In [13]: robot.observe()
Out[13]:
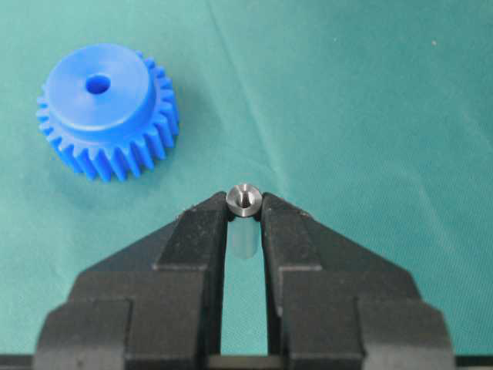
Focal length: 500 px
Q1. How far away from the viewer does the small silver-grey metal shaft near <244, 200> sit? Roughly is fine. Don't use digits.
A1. one hundred forty-three millimetres

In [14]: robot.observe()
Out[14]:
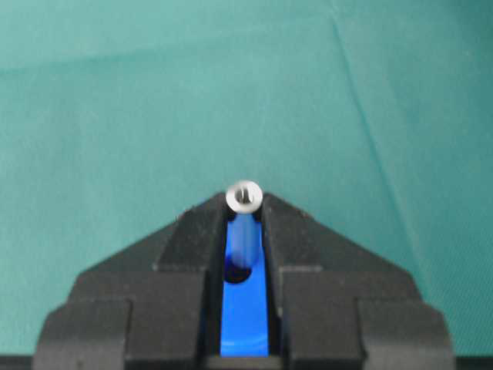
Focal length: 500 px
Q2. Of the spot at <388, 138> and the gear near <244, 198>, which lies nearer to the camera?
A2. the gear near <244, 198>

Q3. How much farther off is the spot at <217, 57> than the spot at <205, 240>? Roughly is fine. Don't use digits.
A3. one hundred eighty-eight millimetres

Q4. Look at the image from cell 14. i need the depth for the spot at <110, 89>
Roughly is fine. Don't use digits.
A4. two hundred ninety-five millimetres

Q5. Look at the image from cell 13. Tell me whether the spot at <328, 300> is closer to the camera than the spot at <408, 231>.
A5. yes

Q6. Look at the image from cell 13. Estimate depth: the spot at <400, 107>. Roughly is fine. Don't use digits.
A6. three hundred twenty-one millimetres

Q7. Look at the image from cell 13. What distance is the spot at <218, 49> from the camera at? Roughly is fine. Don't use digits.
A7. three hundred forty-three millimetres

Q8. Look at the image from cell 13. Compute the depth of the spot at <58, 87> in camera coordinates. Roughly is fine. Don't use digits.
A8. two hundred seventy-nine millimetres

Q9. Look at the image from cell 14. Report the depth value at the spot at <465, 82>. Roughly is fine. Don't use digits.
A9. two hundred eighty-four millimetres

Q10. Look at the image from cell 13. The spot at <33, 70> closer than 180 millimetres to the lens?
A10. no

